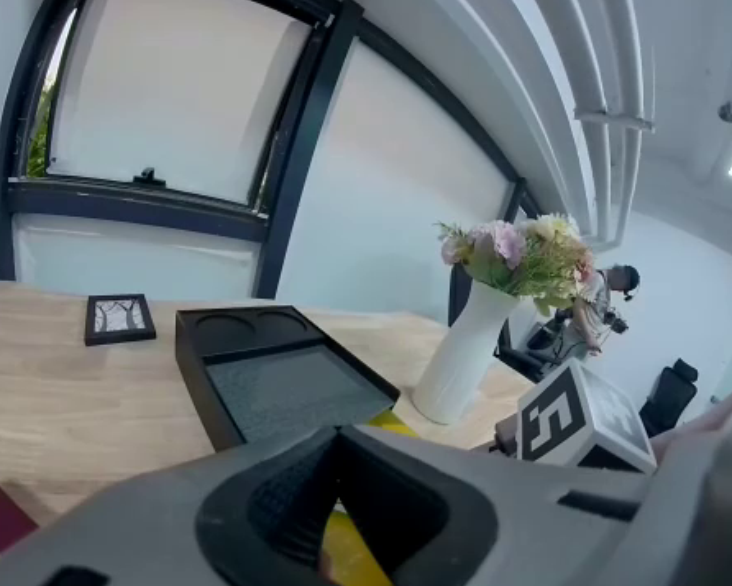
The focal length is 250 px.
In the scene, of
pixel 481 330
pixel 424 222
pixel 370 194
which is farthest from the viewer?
pixel 424 222

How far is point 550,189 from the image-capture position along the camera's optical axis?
65.87 inches

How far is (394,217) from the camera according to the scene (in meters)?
1.20

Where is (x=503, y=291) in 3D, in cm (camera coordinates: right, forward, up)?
(19.5, 33.8, 0.4)

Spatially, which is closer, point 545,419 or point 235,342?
point 545,419

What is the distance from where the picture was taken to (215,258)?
77.8 cm

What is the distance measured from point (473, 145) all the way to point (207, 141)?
4.669 ft

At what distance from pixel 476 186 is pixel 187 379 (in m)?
1.78

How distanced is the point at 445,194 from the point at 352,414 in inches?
54.87

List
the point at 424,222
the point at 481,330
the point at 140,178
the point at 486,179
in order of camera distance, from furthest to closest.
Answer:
the point at 486,179 → the point at 424,222 → the point at 140,178 → the point at 481,330

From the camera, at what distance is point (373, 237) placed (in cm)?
116.6

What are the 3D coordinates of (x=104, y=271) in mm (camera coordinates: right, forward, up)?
(-840, 548, 84)

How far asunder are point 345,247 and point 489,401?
82.0cm

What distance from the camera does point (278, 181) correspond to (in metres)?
0.76

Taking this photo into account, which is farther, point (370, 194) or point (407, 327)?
point (370, 194)

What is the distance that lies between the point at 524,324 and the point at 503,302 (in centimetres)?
268.9

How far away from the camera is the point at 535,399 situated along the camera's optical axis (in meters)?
0.15

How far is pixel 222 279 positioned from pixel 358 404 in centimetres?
77.7

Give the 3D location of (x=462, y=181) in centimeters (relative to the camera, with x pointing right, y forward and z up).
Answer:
(58.7, 141.9, 67.2)

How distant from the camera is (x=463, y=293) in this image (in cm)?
97.6

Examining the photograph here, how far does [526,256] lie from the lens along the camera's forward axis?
306 millimetres

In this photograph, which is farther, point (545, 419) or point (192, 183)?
point (192, 183)

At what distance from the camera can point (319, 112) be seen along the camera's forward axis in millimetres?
721
